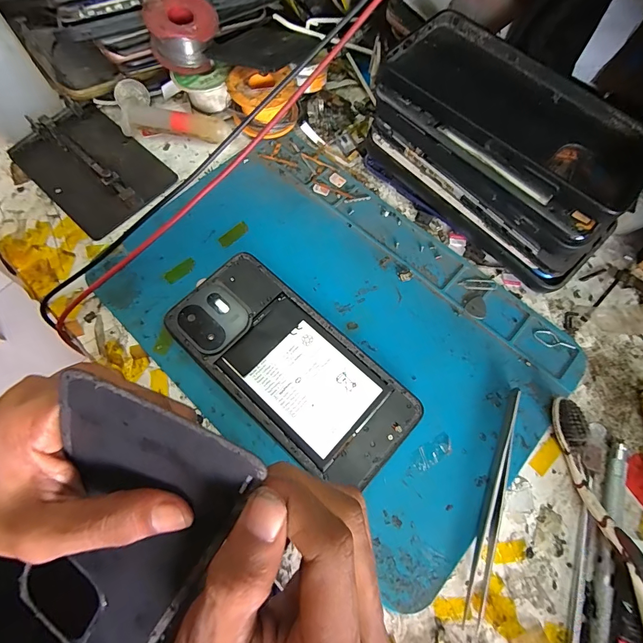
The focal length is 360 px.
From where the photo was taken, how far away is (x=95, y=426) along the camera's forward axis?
0.416 ft

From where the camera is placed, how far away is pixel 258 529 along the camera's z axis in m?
0.114

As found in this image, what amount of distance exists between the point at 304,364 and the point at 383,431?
0.202ft

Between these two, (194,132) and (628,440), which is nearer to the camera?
(628,440)

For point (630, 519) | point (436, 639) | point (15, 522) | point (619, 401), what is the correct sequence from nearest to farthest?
point (15, 522) < point (436, 639) < point (630, 519) < point (619, 401)

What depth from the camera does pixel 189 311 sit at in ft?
0.775

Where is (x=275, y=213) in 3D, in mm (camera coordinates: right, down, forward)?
(-35, -82, 276)

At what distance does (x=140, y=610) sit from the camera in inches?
6.26

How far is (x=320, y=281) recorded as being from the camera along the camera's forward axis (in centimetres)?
25.7

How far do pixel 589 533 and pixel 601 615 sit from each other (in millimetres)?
37

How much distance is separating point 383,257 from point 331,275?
3.9 cm

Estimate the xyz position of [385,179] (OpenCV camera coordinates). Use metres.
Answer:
(0.051, -0.112, 0.287)

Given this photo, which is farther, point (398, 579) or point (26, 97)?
point (26, 97)

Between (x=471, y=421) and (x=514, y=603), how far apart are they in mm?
93

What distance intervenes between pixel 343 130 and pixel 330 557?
305 millimetres

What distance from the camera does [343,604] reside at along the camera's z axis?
0.354 feet

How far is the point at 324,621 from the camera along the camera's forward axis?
0.106 m

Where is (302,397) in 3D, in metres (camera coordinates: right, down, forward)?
(-0.011, 0.046, 0.219)

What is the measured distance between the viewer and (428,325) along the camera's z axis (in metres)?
0.247

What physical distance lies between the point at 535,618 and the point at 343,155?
0.324 meters

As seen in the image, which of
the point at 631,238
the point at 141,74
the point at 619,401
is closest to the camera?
the point at 619,401

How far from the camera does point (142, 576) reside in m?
0.158

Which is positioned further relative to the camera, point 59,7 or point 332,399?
point 59,7
